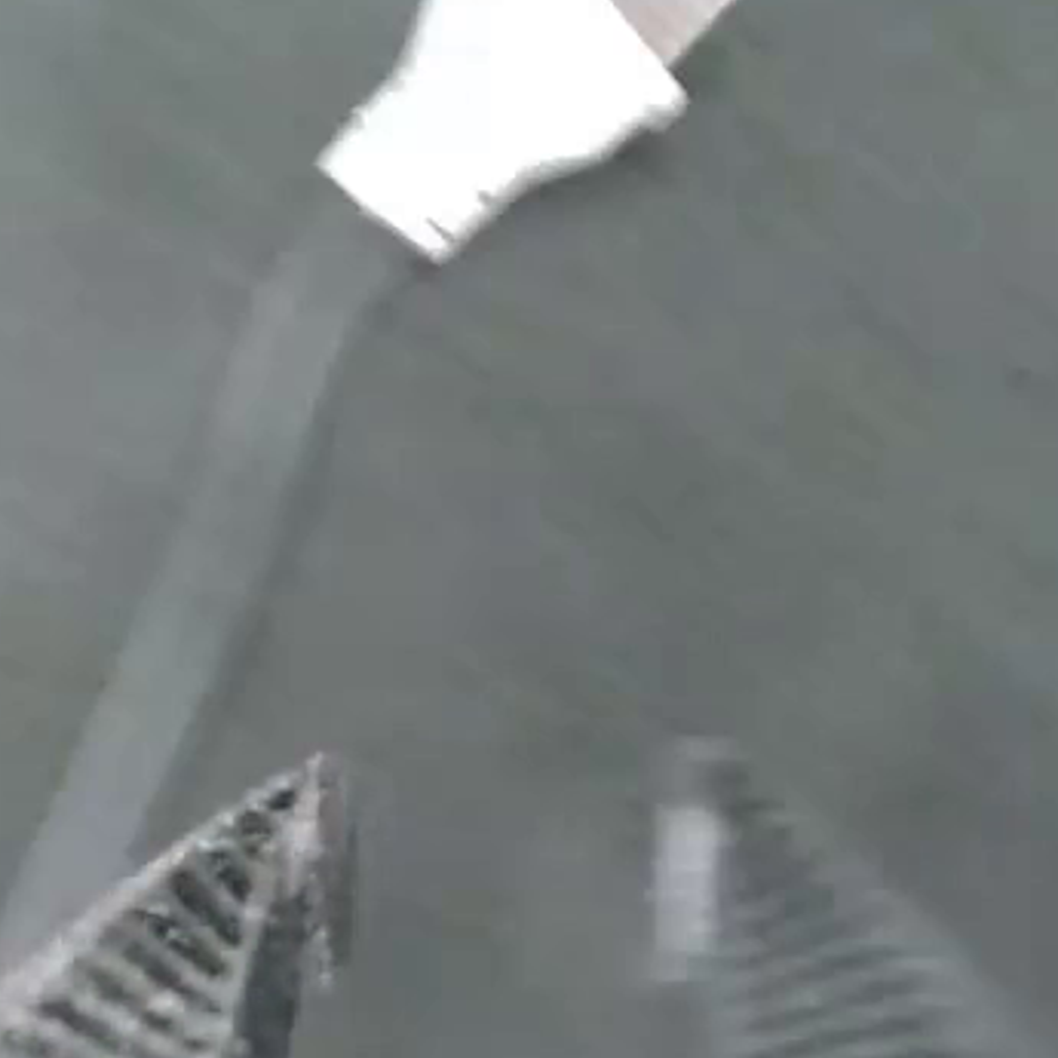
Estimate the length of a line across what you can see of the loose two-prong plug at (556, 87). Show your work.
Physical span ≈ 3.4 cm
Edges: (420, 7), (636, 135)
Apparent span = sqrt((636 - 420)^2 + (135 - 7)^2) = 251 px
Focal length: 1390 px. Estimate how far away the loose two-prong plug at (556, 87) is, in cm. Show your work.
Depth = focal length * physical span / apparent span = 1390 * 3.4 / 251 = 18.8 cm
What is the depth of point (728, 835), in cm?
11.3
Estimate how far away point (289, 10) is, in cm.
18.9
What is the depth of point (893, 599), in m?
0.184
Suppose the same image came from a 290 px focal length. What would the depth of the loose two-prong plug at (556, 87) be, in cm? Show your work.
Depth = focal length * physical span / apparent span = 290 * 3.4 / 251 = 3.9 cm
